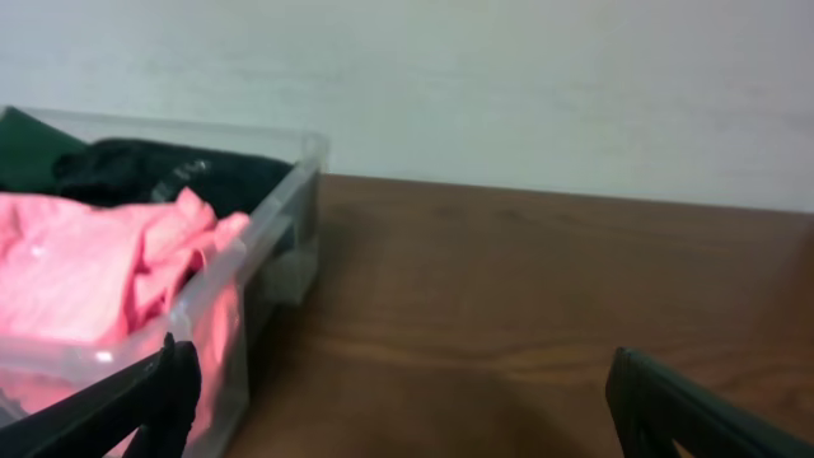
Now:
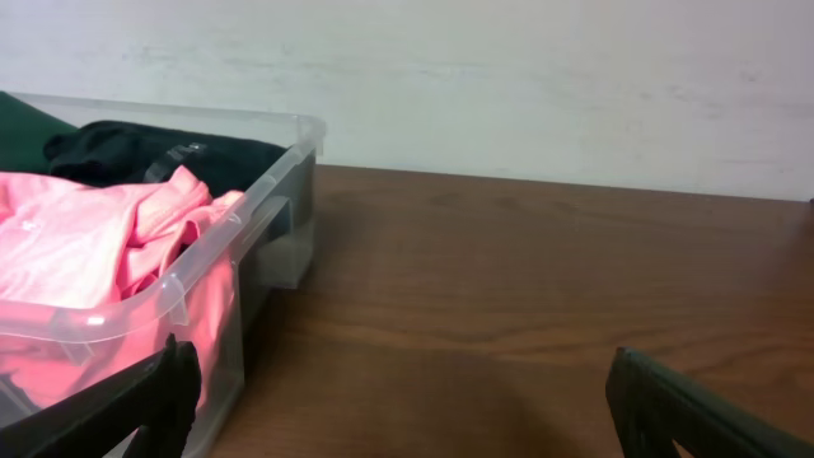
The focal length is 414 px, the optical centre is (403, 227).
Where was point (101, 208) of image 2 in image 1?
[108, 232]
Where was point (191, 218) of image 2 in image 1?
[197, 245]
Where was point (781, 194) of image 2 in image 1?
[786, 204]
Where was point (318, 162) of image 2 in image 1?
[323, 174]
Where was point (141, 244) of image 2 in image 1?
[148, 269]
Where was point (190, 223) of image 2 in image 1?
[196, 251]
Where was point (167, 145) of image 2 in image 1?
[173, 163]
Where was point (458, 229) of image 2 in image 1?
[461, 242]
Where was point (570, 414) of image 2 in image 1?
[573, 435]
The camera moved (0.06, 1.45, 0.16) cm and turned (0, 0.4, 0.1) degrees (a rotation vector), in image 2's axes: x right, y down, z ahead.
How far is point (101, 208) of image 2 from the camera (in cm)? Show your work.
In image 1: (108, 232)
Lens distortion: small
With the camera's turn undone = (108, 232) rotated by (0, -0.4, -0.1) degrees = (104, 233)
Parallax in y = 233 - 208 = 25 px
Pixels from centre = 233 - 227 = 6 px
Depth = (focal length * move down - pixels from centre * move ahead) / parallax = (414 * 1.45 - 6 * 0.16) / 25 = (600.3 - 0.96) / 25 = 599.34 / 25 = 24.0 cm
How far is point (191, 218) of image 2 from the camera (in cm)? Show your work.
In image 1: (197, 245)
Lens distortion: small
With the camera's turn undone = (197, 245) rotated by (0, -0.4, -0.1) degrees = (193, 245)
Parallax in y = 245 - 218 = 27 px
Pixels from centre = 245 - 227 = 18 px
Depth = (focal length * move down - pixels from centre * move ahead) / parallax = (414 * 1.45 - 18 * 0.16) / 27 = (600.3 - 2.88) / 27 = 597.42 / 27 = 22.1 cm
